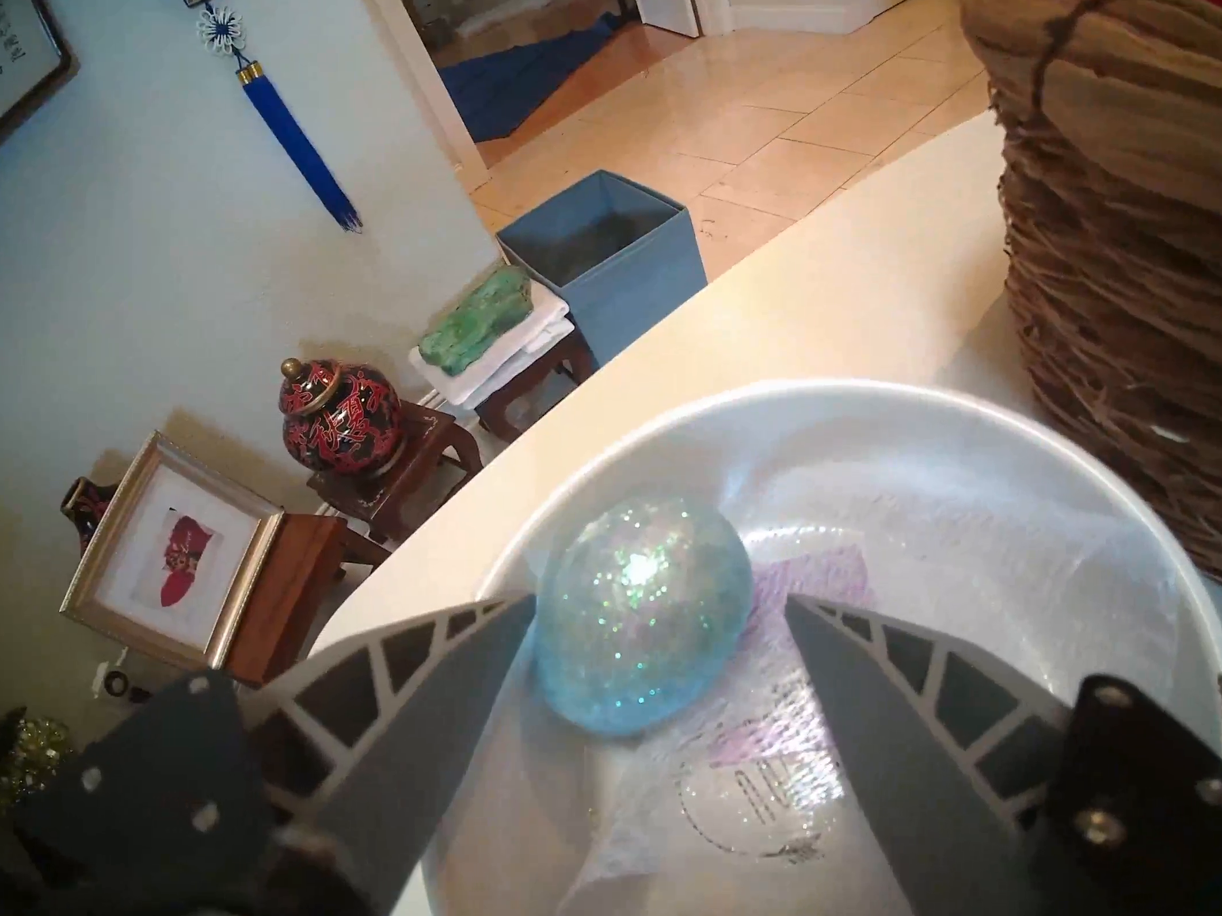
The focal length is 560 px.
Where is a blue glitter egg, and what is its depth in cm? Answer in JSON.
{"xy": [644, 601], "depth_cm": 10.5}
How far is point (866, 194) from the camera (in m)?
0.243
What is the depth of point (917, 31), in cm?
221.3
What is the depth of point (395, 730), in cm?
7.2
